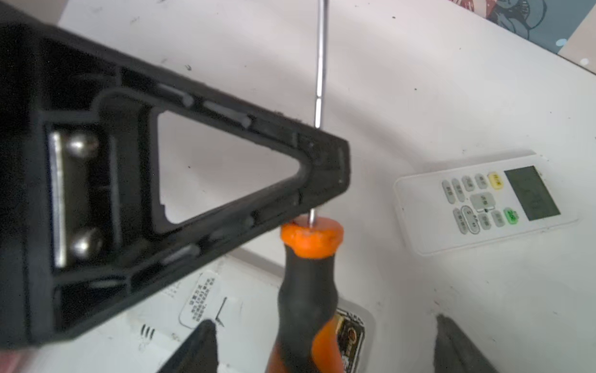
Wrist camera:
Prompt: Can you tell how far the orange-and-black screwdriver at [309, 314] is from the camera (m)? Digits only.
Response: 0.098

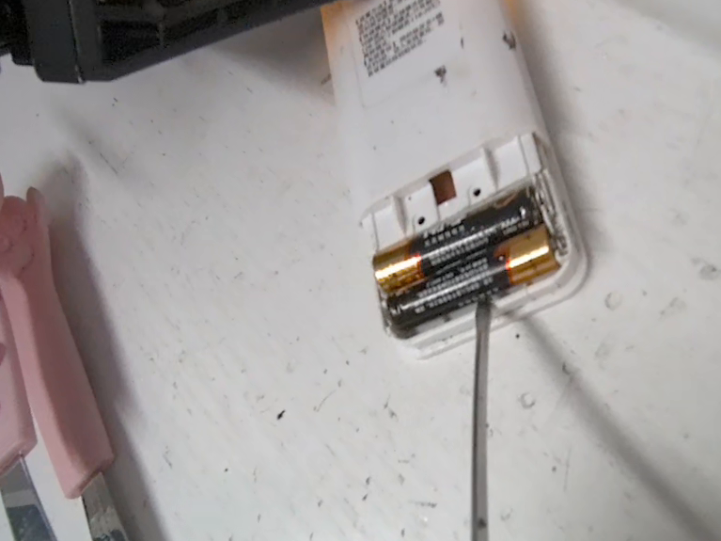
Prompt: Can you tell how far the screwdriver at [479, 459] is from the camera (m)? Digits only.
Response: 0.135

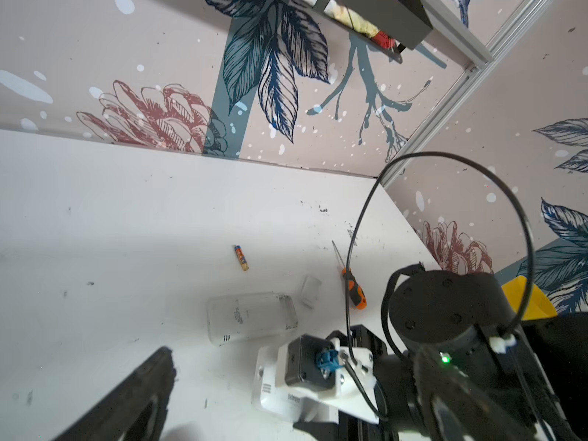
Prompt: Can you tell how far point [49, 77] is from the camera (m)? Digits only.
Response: 0.375

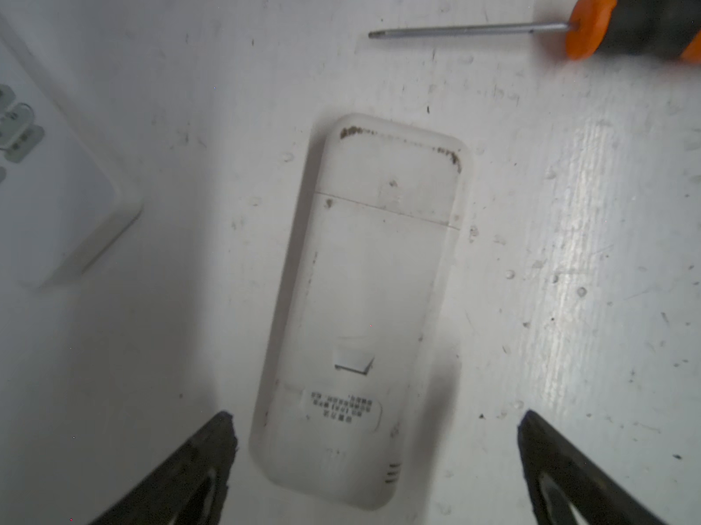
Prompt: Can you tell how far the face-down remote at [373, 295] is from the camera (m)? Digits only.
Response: 0.106

